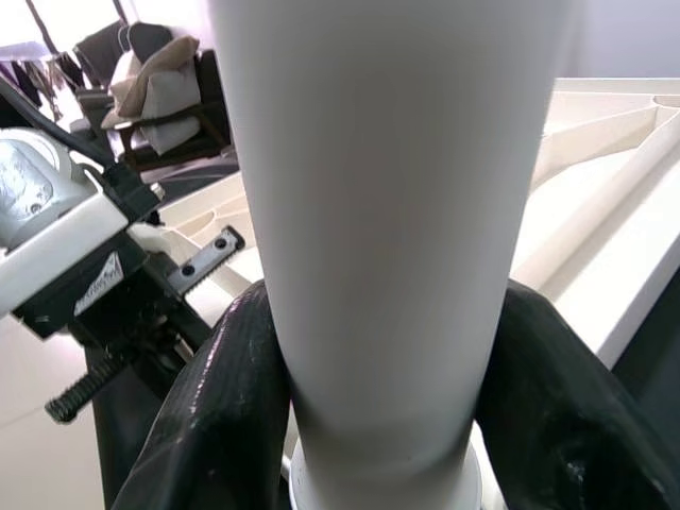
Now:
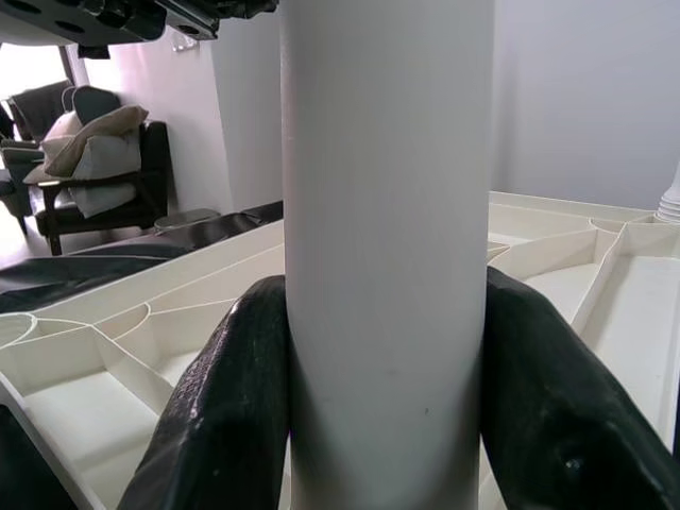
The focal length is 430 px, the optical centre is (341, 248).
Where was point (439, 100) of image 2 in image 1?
out of view
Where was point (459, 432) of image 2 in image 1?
on the gripper
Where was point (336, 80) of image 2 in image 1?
out of view
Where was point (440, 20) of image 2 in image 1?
out of view
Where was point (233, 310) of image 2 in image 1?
on the gripper
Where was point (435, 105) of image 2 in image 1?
out of view
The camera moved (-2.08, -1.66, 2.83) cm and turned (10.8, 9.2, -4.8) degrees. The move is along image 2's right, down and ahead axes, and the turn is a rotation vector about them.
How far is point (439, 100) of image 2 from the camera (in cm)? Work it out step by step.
Same point in image 1: out of view, so can't triangulate
Estimated depth ≈ 6.4 cm
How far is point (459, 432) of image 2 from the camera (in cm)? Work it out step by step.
Same point in image 1: it moves with the camera, so can't triangulate
Estimated depth ≈ 7.0 cm
